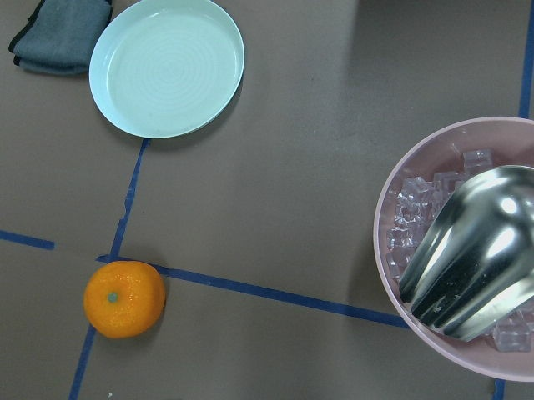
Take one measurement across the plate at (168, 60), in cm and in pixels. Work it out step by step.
Physical size ≈ 18.5 cm
Edge pixels: (89, 69), (243, 69)
Apparent size = 243 − 89 = 154 px
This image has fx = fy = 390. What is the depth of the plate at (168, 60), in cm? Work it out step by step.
Depth = focal length × physical size ÷ apparent size = 390 × 18.5 ÷ 154 = 46.9 cm
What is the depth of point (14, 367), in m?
0.41
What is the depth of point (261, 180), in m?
0.42
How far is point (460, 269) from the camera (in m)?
0.31
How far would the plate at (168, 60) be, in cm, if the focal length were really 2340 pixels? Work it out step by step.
Depth = focal length × physical size ÷ apparent size = 2340 × 18.5 ÷ 154 = 281.1 cm
